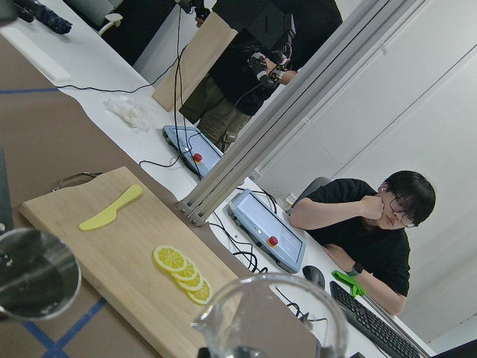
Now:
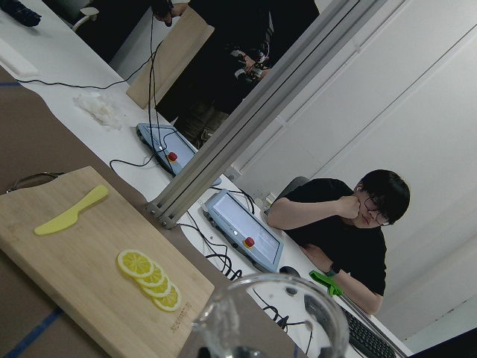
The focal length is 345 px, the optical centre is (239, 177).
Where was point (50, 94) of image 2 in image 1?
[83, 98]
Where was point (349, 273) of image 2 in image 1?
[371, 273]
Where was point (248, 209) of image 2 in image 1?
[271, 209]
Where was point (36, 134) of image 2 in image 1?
[75, 137]
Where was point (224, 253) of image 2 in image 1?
[250, 251]
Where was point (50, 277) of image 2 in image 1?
[94, 269]
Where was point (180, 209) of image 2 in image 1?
[209, 208]
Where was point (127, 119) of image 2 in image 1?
[153, 122]
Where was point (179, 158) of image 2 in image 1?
[203, 159]
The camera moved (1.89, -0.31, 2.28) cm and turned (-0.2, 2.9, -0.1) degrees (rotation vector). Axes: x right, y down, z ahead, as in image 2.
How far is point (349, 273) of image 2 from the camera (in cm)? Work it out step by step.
Same point in image 1: (371, 273)
Lens distortion: small
Corrected for the turn = (371, 273) rotated by (0.2, -2.9, 0.1) degrees = (351, 270)
Shift in y = 270 - 273 = -3 px, too small to triangulate
Depth ≈ 141.7 cm
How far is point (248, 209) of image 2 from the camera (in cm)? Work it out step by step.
Same point in image 1: (271, 209)
Lens distortion: small
Corrected for the turn = (271, 209) rotated by (0.2, -2.9, 0.1) degrees = (253, 208)
Shift in x = 253 - 248 = 5 px, too small to triangulate
Depth ≈ 123.2 cm
